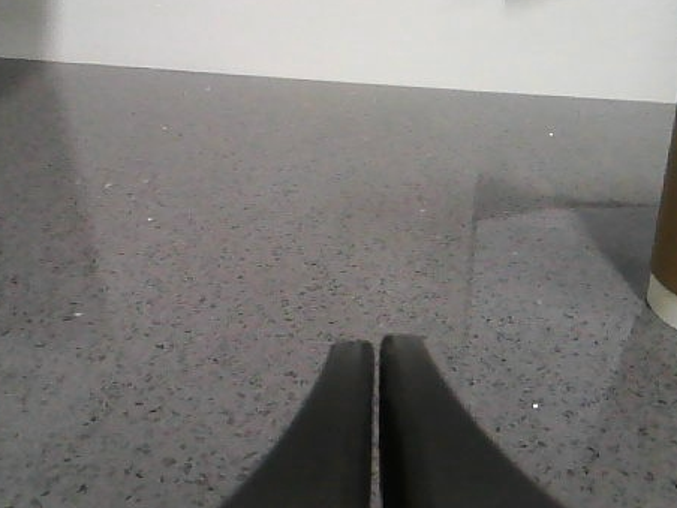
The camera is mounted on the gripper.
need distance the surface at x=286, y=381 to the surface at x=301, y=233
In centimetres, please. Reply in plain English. Roughly 12.1 cm in a straight line.
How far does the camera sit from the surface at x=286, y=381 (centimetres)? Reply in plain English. That's 26.2 cm.
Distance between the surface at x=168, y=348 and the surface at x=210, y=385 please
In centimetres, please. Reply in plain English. The distance is about 2.6 cm.
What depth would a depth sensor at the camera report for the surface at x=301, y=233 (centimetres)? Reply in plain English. 37.0 cm or so.
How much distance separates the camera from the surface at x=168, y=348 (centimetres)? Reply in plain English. The depth is 27.2 cm.
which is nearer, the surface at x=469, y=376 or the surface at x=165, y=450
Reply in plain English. Should be the surface at x=165, y=450.
